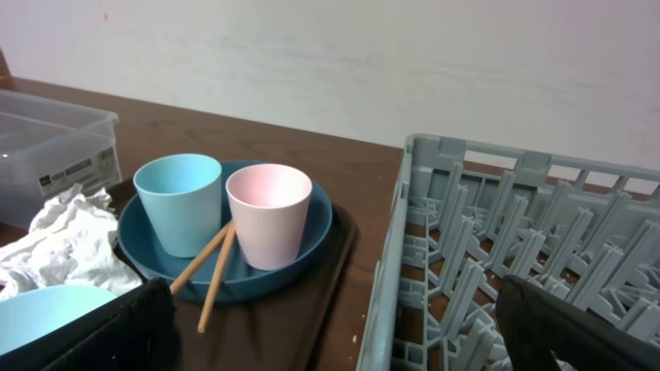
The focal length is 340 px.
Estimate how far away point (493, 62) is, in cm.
49.6
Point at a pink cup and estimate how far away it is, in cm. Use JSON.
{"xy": [269, 187], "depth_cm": 32.7}
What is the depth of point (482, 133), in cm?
54.9
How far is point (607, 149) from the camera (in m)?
0.504
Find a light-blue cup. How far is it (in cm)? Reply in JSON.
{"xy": [177, 181], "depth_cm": 33.2}
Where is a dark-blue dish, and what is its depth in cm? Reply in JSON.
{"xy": [249, 282], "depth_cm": 26.6}
